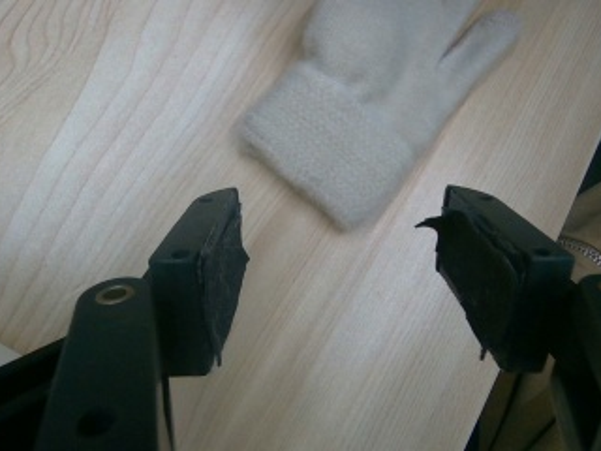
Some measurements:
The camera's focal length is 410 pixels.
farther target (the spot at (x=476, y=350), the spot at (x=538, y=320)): spot at (x=476, y=350)
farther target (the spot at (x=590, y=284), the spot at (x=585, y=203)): spot at (x=585, y=203)
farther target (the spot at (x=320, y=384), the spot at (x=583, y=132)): spot at (x=583, y=132)
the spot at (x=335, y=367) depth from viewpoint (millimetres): 186
